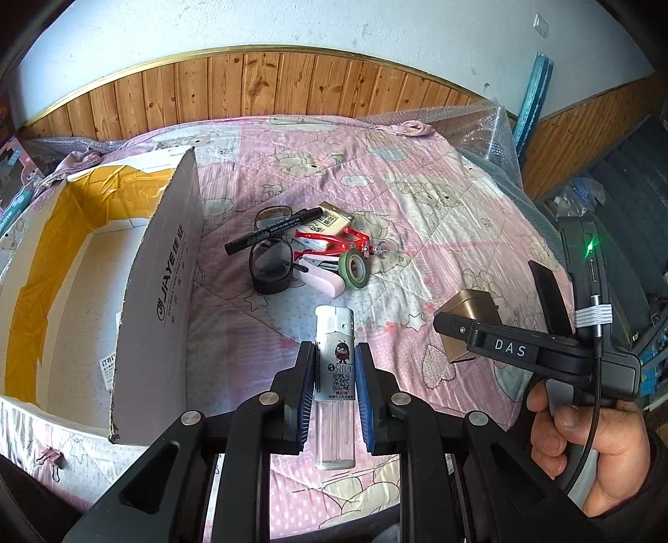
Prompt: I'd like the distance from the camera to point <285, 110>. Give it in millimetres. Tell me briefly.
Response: About 589 millimetres.

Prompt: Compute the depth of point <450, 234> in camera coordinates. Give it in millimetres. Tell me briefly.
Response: Roughly 412 millimetres.

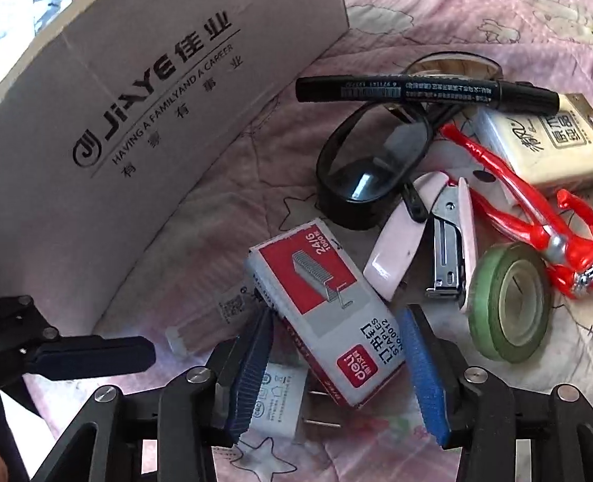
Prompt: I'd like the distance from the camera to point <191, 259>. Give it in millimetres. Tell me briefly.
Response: About 172 millimetres.

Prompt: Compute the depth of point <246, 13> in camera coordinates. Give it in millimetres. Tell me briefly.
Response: Roughly 140 millimetres.

